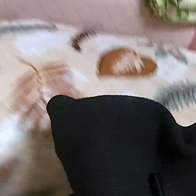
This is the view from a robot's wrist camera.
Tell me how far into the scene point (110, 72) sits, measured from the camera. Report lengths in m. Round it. 0.33
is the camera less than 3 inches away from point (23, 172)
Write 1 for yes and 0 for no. 0
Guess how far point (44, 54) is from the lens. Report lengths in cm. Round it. 32
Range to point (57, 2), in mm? 445
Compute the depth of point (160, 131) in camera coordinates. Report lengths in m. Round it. 0.12
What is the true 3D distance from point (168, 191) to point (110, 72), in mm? 269
